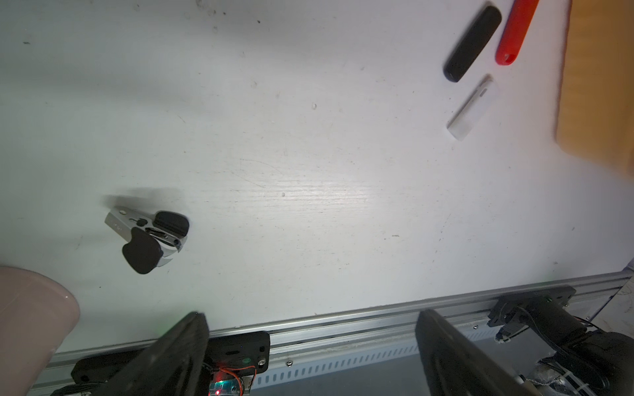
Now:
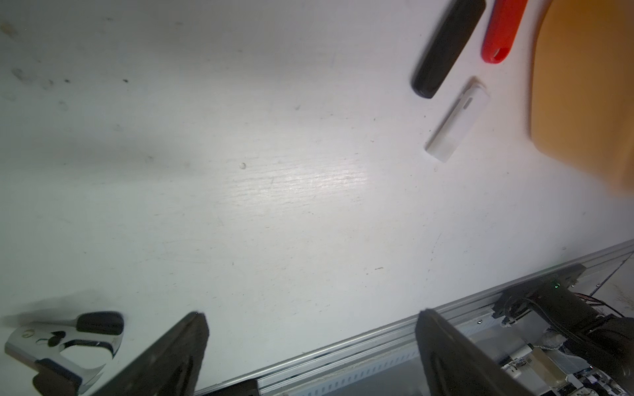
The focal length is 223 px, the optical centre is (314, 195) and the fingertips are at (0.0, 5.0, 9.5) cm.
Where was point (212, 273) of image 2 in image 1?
[266, 199]
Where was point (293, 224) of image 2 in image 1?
[337, 169]
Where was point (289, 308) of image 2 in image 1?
[315, 257]
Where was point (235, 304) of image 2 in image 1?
[275, 238]
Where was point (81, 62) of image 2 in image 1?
[237, 2]
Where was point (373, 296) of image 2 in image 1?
[385, 266]
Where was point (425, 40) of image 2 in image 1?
[457, 38]
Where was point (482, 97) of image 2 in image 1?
[494, 89]
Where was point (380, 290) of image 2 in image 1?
[392, 262]
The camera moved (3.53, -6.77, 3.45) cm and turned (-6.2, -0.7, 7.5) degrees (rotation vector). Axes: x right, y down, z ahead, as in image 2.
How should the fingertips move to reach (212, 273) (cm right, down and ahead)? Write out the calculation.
Match in image 1: (266, 199)
Lens distortion: small
With the camera's turn undone = (266, 199) rotated by (6.2, 0.7, -7.5) degrees = (268, 181)
Parallax in y = 181 − 273 = -92 px
Pixels from centre = 181 − 195 = -14 px
Depth = (focal length × move down − pixels from centre × move ahead) / parallax = (223 × (-6.77) − (-14) × 3.45) / (-92) = (-1509.71 − (-48.3)) / (-92) = -1461.41 / (-92) = 15.9 cm
Right of the camera ≈ -7.3 cm
Down from the camera ≈ 5.2 cm
From the fingertips = (right, down, depth) − fingertips = (-7.3, 5.2, 15.9) − (0.0, 5.0, 9.5) = (-7.3, 0.2, 6.4) cm
Would closing now pinch that exact spot? no
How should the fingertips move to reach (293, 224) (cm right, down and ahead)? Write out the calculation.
Match in image 1: (337, 169)
Lens distortion: small
With the camera's turn undone = (337, 169) rotated by (6.2, 0.7, -7.5) degrees = (335, 141)
Parallax in y = 141 − 224 = -83 px
Pixels from centre = 141 − 195 = -54 px
Depth = (focal length × move down − pixels from centre × move ahead) / parallax = (223 × (-6.77) − (-54) × 3.45) / (-83) = (-1509.71 − (-186.3)) / (-83) = -1323.41 / (-83) = 15.9 cm
Right of the camera ≈ -1.5 cm
Down from the camera ≈ 1.9 cm
From the fingertips = (right, down, depth) − fingertips = (-1.5, 1.9, 15.9) − (0.0, 5.0, 9.5) = (-1.5, -3.1, 6.4) cm
Would closing now pinch that exact spot? no
